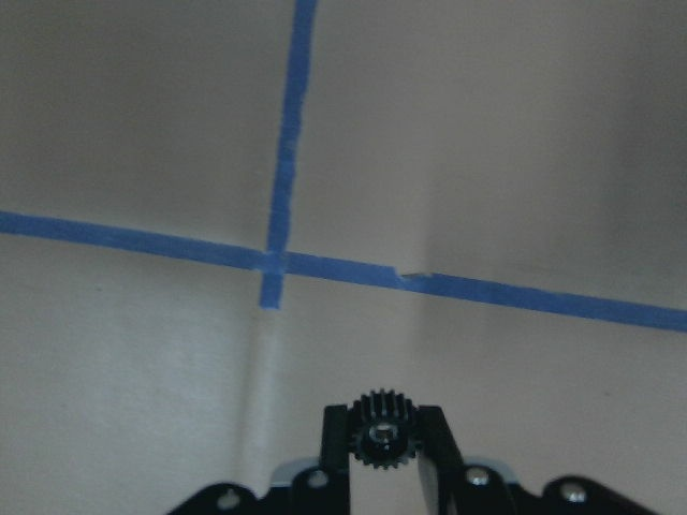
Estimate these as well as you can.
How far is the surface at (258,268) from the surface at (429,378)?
9.4 centimetres

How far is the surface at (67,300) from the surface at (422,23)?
20.5 centimetres

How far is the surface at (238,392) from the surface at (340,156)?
12.0 centimetres

